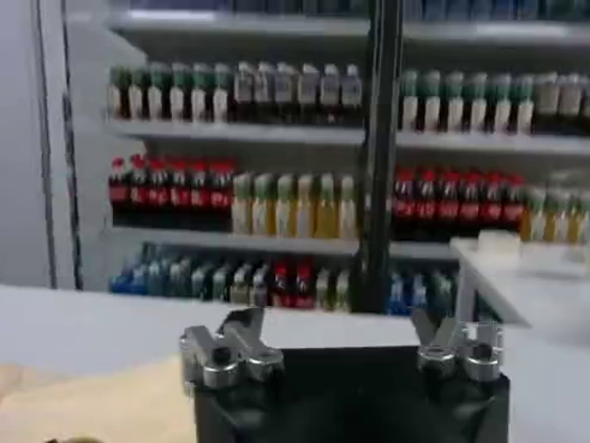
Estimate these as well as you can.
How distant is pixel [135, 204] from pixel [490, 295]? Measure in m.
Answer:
1.16m
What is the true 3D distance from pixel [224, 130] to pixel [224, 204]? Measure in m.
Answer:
0.24m
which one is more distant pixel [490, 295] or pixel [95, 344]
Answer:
pixel [490, 295]
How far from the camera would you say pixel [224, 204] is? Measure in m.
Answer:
1.36m
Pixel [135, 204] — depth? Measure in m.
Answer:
1.41m
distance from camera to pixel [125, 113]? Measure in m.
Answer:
1.40m
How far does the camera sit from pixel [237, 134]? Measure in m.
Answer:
1.30m
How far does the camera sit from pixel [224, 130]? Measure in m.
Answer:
1.30m
